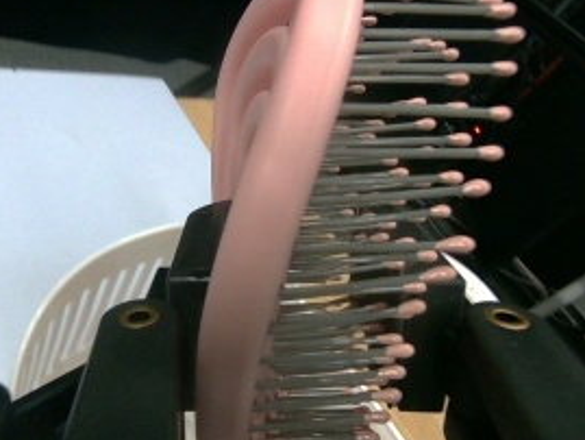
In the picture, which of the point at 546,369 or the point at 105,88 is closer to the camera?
the point at 546,369

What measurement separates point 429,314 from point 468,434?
1.9 cm

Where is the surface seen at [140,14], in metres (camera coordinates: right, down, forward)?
(-0.406, -0.548, 1.219)

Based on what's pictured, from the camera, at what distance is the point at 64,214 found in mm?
265

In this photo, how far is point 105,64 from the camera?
1260mm

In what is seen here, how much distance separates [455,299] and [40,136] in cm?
29.1

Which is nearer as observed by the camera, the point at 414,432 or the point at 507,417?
the point at 507,417

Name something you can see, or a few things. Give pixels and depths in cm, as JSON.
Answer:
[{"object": "pink hairbrush", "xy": [277, 218], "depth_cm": 5.8}]

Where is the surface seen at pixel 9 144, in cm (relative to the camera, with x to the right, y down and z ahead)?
(-17.4, -4.6, 27.5)

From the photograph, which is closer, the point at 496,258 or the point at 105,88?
the point at 105,88

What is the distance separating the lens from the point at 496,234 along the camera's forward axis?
5.606 ft

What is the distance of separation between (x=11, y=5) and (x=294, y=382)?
1.28m

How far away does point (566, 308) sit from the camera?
1.47 meters

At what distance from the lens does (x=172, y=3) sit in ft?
4.05

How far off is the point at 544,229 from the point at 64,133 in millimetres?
1557

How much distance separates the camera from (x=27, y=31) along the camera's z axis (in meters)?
1.12

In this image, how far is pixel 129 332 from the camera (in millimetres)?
69

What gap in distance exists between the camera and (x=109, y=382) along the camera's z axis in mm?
59
